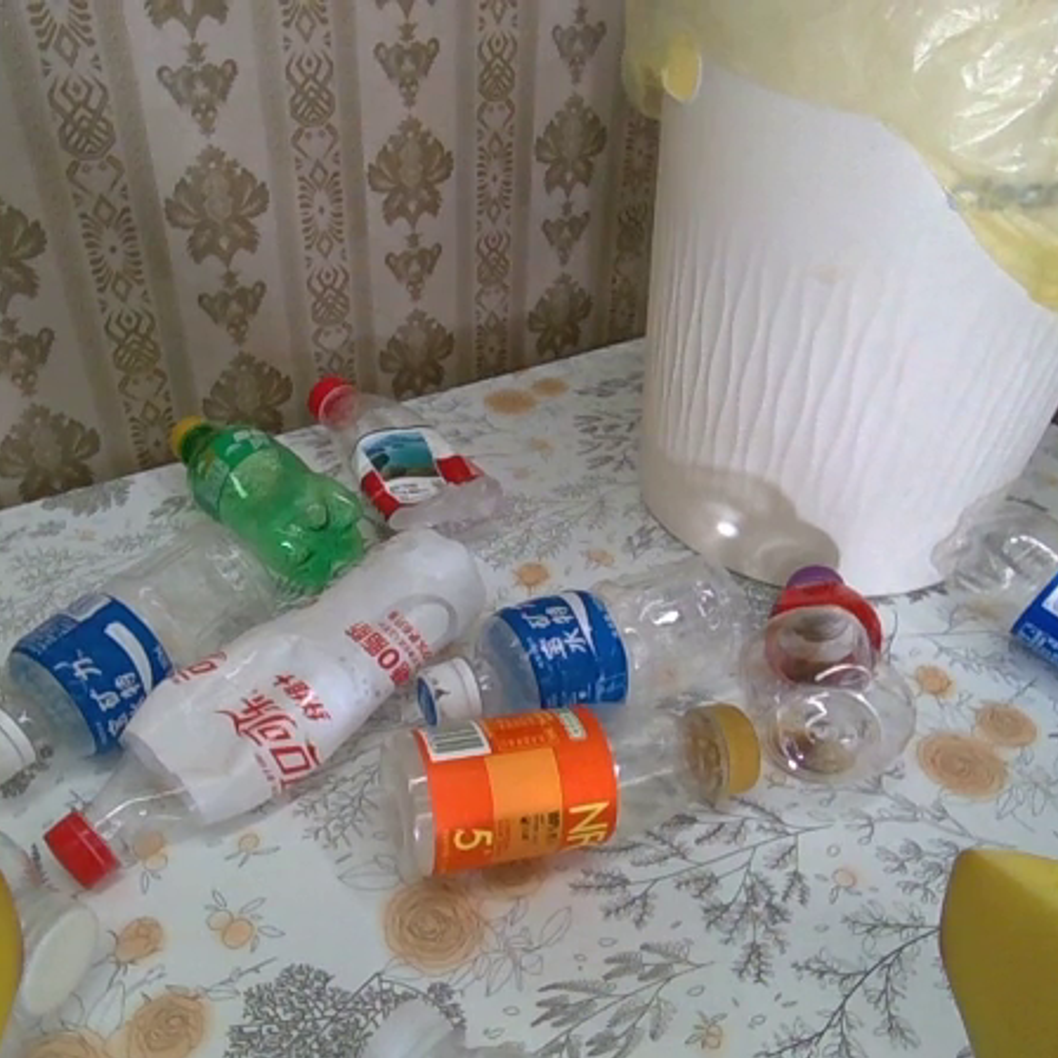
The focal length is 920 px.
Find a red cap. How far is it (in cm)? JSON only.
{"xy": [81, 851], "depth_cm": 36.5}
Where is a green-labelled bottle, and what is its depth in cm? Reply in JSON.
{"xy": [291, 513], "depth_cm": 50.5}
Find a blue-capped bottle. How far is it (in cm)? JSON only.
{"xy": [660, 636], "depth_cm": 43.8}
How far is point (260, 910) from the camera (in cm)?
37.2
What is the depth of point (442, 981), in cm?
34.9
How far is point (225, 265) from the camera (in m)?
0.60
